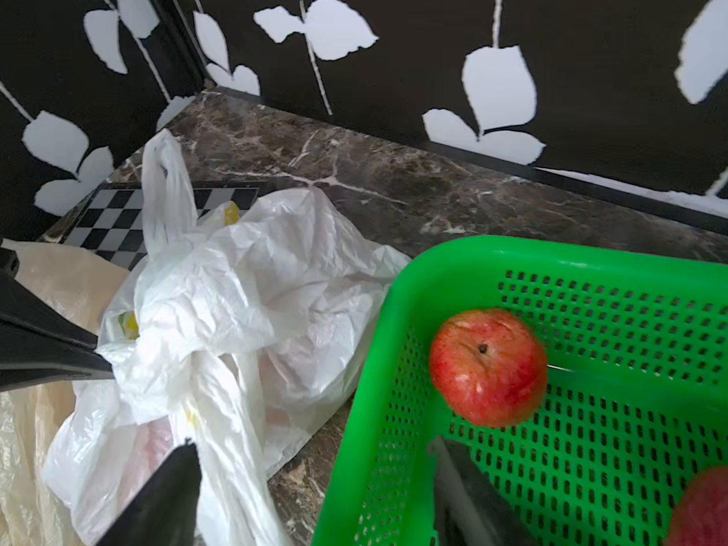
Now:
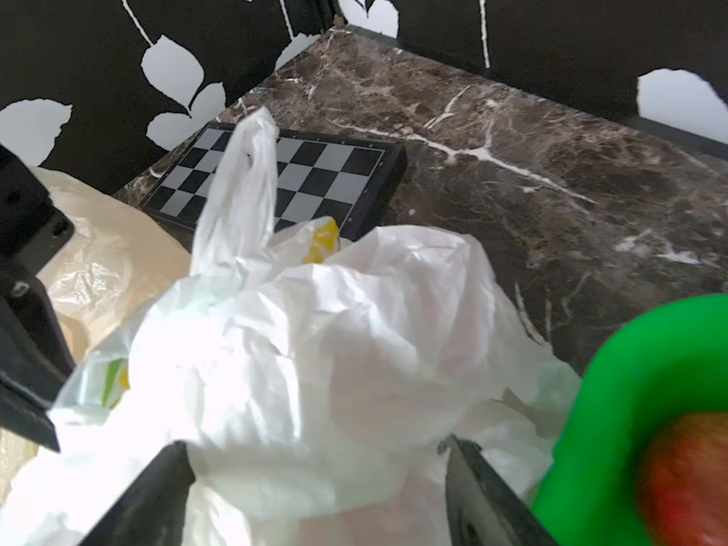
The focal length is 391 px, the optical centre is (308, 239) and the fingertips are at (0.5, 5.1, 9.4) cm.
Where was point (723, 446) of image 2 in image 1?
[459, 327]
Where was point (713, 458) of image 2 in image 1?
[455, 334]
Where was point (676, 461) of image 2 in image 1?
[439, 342]
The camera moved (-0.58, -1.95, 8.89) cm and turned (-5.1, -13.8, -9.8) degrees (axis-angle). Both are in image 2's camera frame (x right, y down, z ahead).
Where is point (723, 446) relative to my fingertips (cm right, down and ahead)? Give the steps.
Match in image 1: (459, 327)
Lens distortion: small
With the camera's turn undone = (459, 327) rotated by (5.1, 13.8, 9.8) degrees = (559, 336)
Disparity in x = 559 - 723 = -164 px
Pixels from centre = 559 - 308 = 251 px
Depth = (focal length * move right - pixels from centre * move ahead) / disparity = (391 * (-0.58) - 251 * 8.89) / (-164) = (-226.78 - 2231.39) / (-164) = -2458.17 / (-164) = 15.0 cm
Right of the camera: about 16.0 cm
Down from the camera: about 7.4 cm
From the fingertips = (right, down, depth) - fingertips = (16.0, 7.4, 15.0) - (0.5, 5.1, 9.4) = (15.5, 2.3, 5.6) cm
Between the fingers? no
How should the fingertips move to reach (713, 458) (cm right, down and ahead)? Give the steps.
Match in image 1: (455, 334)
Lens distortion: small
With the camera's turn undone = (455, 334) rotated by (5.1, 13.8, 9.8) degrees = (552, 342)
Disparity in x = 552 - 713 = -161 px
Pixels from centre = 552 - 308 = 244 px
Depth = (focal length * move right - pixels from centre * move ahead) / disparity = (391 * (-0.58) - 244 * 8.89) / (-161) = (-226.78 - 2169.16) / (-161) = -2395.94 / (-161) = 14.9 cm
Right of the camera: about 15.5 cm
Down from the camera: about 7.8 cm
From the fingertips = (right, down, depth) - fingertips = (15.5, 7.8, 14.9) - (0.5, 5.1, 9.4) = (15.0, 2.7, 5.5) cm
Between the fingers? no
